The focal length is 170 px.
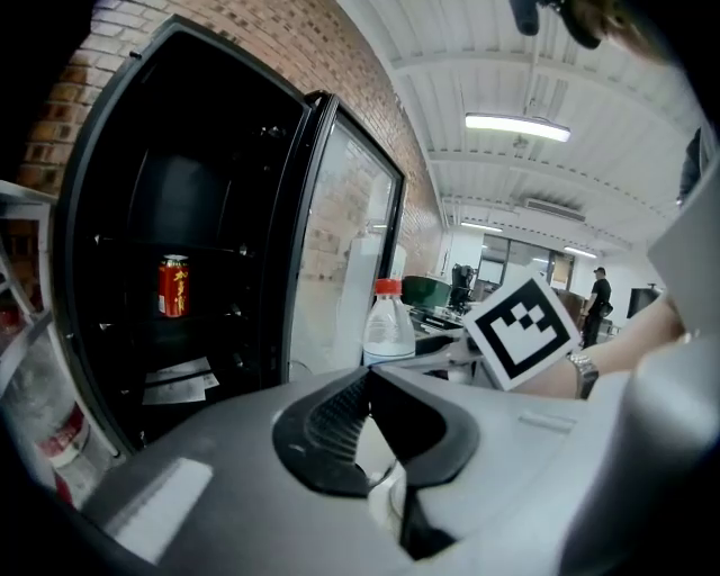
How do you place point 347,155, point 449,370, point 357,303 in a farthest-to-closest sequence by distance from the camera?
point 357,303 → point 347,155 → point 449,370

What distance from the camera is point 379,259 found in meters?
0.573

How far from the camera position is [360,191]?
419 millimetres

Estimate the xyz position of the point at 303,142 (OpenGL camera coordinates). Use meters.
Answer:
(-0.122, 0.287, -0.269)

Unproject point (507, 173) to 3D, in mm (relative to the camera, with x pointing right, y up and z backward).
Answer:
(2593, 2032, -2191)

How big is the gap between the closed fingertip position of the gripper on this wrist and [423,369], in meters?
0.055

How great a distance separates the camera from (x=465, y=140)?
1898mm

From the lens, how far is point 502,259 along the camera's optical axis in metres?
4.331

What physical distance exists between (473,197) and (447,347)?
15.468ft

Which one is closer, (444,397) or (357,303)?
(444,397)

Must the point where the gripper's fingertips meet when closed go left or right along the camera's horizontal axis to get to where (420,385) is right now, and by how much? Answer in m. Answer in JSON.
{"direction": "right", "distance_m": 0.020}

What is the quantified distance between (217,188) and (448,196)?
4.561 metres

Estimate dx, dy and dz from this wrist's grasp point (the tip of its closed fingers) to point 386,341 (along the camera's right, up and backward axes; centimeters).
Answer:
(1.6, -0.8, -7.1)

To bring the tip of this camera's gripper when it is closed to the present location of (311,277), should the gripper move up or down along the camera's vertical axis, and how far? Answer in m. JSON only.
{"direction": "up", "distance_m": 0.073}

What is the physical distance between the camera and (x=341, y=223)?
398mm

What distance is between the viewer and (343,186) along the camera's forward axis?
0.367m

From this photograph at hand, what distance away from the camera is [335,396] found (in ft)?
0.241

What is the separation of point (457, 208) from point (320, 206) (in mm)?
4912

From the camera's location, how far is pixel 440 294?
2.199 metres

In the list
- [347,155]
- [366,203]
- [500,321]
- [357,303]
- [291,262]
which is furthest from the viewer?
[357,303]

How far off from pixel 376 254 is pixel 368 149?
0.316 metres

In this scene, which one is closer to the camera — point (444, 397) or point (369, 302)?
point (444, 397)

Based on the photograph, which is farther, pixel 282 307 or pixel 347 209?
pixel 347 209

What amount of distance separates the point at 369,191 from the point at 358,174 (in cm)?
6.4

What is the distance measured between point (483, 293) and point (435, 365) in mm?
5004

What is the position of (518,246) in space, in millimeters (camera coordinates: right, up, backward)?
(4688, 1194, -4090)

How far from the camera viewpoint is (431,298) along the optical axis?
7.161ft
